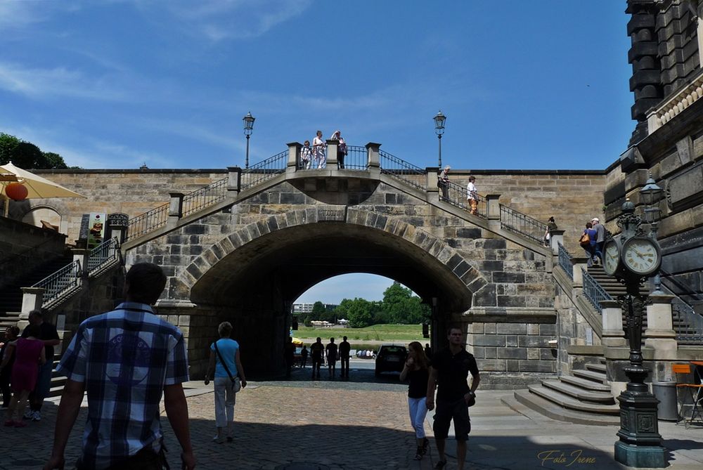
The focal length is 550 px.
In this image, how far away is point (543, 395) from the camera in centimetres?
1215

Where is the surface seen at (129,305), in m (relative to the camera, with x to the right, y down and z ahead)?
(-1.18, 0.37, 2.88)

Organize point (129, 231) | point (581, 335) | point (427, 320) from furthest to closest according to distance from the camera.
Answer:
point (427, 320), point (129, 231), point (581, 335)

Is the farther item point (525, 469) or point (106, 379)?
point (525, 469)

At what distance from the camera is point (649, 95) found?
701 inches

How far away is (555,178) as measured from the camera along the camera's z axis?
77.2ft

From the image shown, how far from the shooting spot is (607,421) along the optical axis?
945 cm

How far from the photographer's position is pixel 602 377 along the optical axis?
11.4m

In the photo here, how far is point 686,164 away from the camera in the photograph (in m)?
14.5

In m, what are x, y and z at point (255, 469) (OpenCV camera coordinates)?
(-1.13, 2.76, 6.41)

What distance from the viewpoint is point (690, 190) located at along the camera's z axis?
46.3 ft

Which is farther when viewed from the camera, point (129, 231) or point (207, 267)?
point (129, 231)

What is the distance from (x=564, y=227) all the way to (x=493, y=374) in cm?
961

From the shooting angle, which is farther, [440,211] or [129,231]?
[129,231]

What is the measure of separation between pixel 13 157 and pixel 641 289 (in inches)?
1352

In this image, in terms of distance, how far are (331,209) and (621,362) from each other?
9.58 meters

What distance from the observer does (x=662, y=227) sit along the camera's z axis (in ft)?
50.7

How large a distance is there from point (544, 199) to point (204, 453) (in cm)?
1964

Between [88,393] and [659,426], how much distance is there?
9622 millimetres

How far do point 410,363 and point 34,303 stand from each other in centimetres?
1106

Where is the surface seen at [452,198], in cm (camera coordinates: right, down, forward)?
(397, -144, 2147)

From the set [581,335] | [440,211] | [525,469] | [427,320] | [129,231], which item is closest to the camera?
[525,469]

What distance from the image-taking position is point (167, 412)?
2914 millimetres
